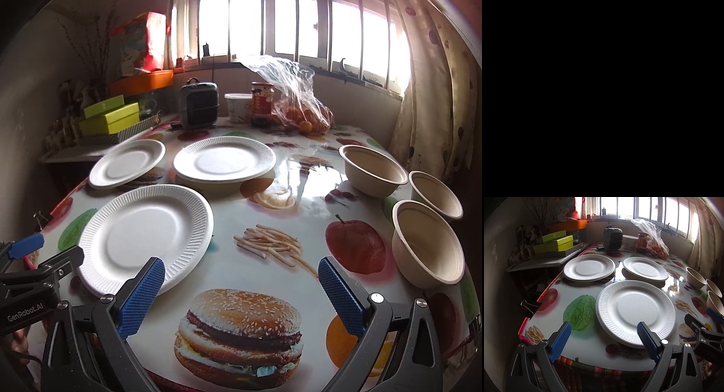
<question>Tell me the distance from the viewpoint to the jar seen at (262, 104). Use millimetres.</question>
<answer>About 459mm.</answer>
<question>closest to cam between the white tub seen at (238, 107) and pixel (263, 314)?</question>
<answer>Pixel (263, 314).</answer>
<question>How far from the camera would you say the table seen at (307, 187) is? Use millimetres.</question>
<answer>About 264mm.</answer>
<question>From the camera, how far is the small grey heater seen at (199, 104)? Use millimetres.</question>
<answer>About 446mm.</answer>
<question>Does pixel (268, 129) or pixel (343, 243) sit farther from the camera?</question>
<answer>Pixel (268, 129).</answer>
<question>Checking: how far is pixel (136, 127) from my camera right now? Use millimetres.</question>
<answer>About 515mm.</answer>
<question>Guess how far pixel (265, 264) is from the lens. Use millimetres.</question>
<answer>About 164mm.</answer>
